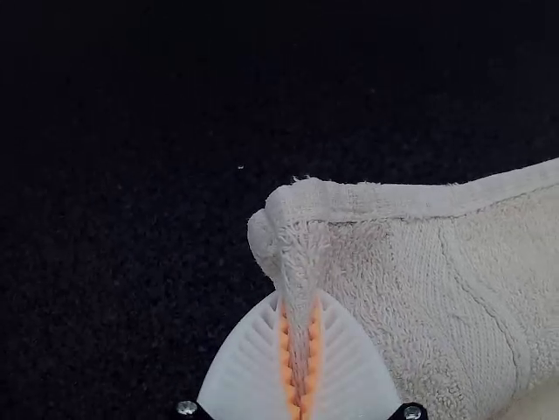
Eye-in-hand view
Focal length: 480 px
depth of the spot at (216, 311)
18.5 centimetres.
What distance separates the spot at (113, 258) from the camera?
19.1 centimetres.
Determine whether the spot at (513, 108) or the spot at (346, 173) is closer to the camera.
The spot at (346, 173).
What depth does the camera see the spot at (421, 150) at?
23.4 centimetres.
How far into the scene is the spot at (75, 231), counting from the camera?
19.5 centimetres.
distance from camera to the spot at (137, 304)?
18.2 centimetres.
